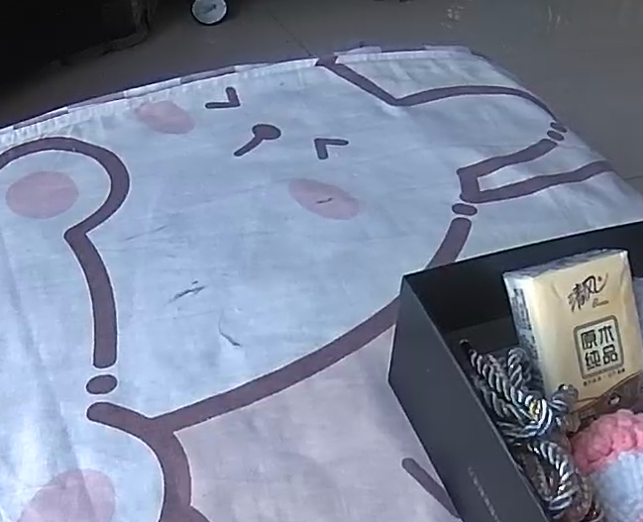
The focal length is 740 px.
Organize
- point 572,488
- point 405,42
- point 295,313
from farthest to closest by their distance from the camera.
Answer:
1. point 405,42
2. point 295,313
3. point 572,488

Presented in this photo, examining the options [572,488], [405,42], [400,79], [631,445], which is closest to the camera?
[572,488]

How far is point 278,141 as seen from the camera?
48.5cm

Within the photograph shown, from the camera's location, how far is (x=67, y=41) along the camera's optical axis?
87.9 cm

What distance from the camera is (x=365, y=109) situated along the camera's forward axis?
511 mm

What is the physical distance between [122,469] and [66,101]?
66.1cm

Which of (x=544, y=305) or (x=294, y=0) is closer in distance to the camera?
(x=544, y=305)

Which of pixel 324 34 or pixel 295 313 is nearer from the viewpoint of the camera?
pixel 295 313

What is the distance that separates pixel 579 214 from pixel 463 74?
16.9 centimetres

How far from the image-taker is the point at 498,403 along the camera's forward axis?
0.861ft

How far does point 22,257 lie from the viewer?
16.00 inches

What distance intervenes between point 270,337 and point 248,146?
0.548 feet

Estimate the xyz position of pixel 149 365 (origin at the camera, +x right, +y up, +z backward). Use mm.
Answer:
(-83, -49, -346)

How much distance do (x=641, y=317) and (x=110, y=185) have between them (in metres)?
0.32

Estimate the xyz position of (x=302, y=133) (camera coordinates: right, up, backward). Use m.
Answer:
(-0.012, 0.086, -0.490)

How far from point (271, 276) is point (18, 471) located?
0.533 ft

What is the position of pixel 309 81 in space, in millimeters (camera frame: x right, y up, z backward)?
(-8, 131, -525)

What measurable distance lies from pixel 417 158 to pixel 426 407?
213 millimetres

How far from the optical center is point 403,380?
1.046 ft

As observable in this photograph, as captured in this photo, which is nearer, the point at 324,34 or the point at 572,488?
the point at 572,488

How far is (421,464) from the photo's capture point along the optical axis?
30.8 centimetres

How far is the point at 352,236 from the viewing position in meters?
0.41

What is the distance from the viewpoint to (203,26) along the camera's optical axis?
993 millimetres
